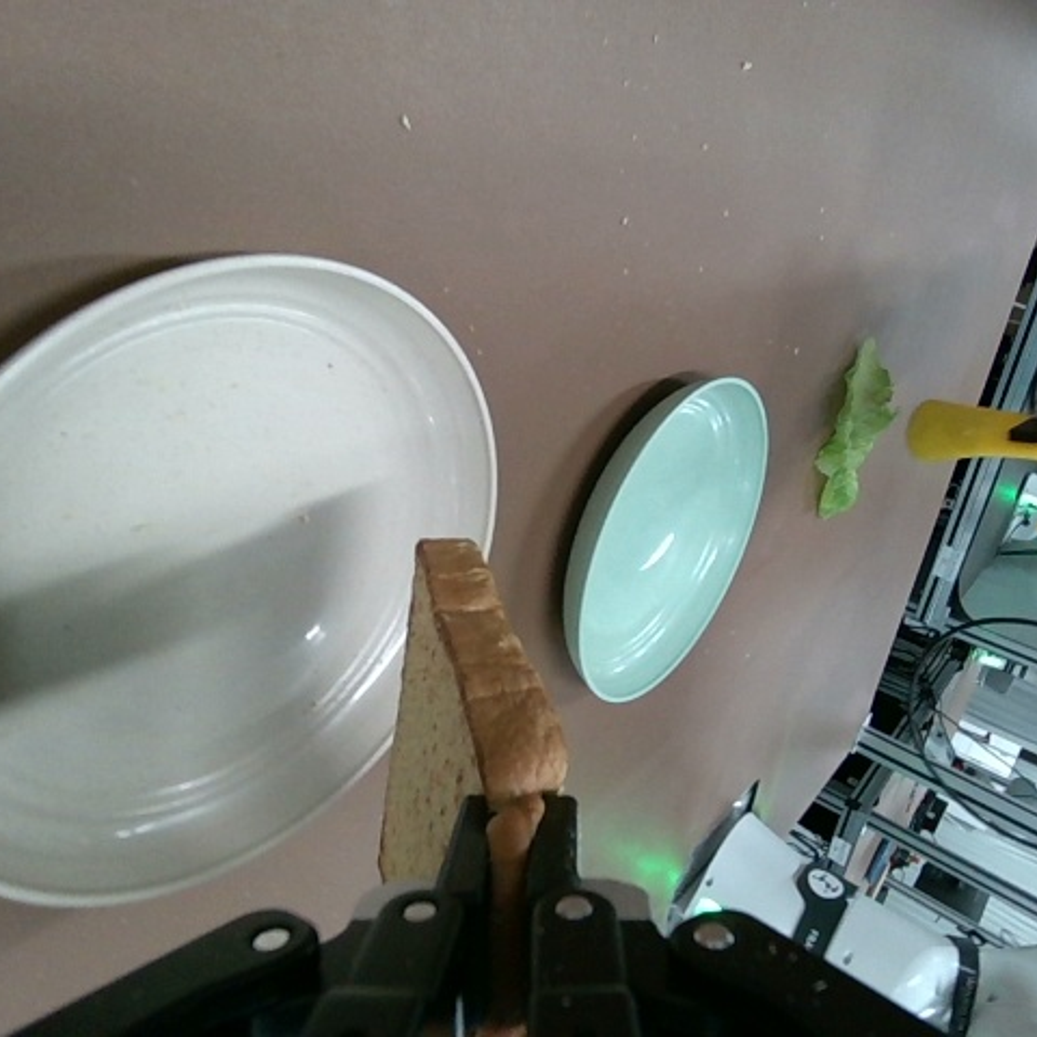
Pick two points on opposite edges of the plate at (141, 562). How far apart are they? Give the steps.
Real size ~ 19.0 cm
Opposite edges: (4, 895), (322, 259)
Apparent size = sqrt((322 - 4)**2 + (895 - 259)**2) = 711 px
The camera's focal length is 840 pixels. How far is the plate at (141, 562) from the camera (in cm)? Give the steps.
Depth = focal length * real size / apparent size = 840 * 19.0 / 711 = 22.4 cm
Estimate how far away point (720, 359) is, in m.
0.514
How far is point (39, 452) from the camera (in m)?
0.203
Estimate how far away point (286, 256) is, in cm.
23.0
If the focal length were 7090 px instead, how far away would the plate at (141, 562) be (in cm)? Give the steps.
Depth = focal length * real size / apparent size = 7090 * 19.0 / 711 = 189.5 cm
